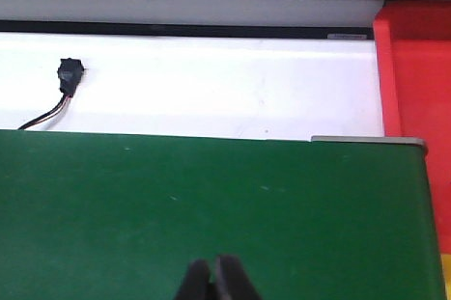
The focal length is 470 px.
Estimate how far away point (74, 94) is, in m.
0.469
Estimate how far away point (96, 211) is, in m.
0.321
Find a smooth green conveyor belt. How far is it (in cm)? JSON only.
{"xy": [42, 234], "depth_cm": 31.5}
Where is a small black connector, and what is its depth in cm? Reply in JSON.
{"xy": [71, 68], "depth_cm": 47.1}
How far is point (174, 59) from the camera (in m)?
0.484
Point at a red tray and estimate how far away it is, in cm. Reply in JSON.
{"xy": [449, 56], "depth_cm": 44.9}
